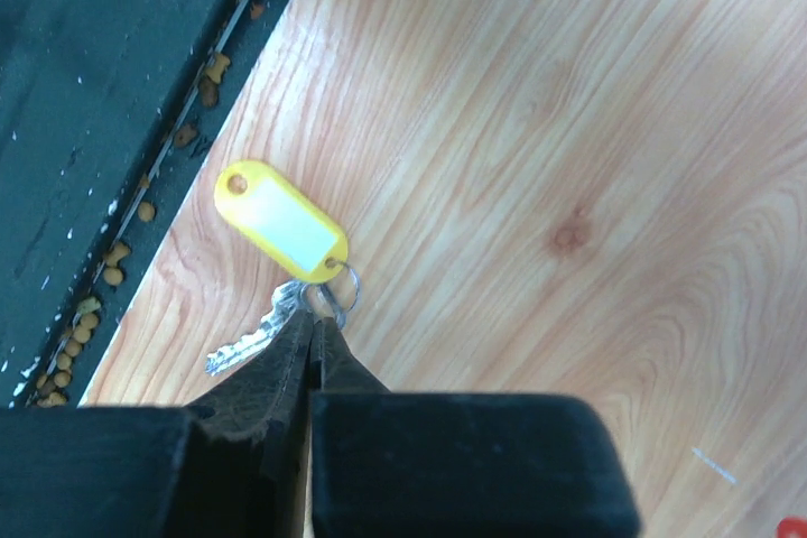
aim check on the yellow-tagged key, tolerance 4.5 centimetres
yes
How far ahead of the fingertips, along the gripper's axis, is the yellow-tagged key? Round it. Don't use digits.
three centimetres
